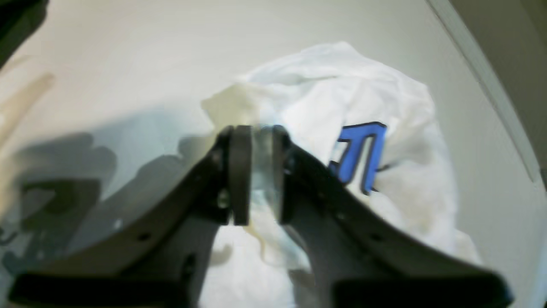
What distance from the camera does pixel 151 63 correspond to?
20.7 cm

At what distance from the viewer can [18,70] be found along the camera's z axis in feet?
0.56

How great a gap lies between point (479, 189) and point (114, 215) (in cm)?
45.9

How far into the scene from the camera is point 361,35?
29.8cm

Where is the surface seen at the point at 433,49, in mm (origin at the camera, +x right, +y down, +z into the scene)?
(237, -155, 345)

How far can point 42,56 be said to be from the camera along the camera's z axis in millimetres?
176

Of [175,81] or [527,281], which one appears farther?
[527,281]

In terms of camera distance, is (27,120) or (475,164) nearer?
(27,120)

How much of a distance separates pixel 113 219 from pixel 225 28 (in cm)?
20.3

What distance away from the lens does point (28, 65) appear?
17.2 cm

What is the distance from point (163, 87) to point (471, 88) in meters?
0.45

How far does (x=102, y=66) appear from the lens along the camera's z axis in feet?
0.63

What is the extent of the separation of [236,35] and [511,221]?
1.627 ft

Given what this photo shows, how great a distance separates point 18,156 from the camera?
0.16 m

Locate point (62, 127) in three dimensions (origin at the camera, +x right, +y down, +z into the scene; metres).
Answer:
(-0.162, -0.020, 0.178)

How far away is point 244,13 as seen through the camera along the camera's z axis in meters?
0.25

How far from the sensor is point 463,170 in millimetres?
335

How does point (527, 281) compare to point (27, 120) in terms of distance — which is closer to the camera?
point (27, 120)

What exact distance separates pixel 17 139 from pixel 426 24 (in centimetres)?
48.6

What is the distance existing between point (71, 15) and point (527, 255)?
0.68m

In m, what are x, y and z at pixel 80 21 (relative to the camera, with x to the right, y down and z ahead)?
(-0.158, -0.109, 0.190)
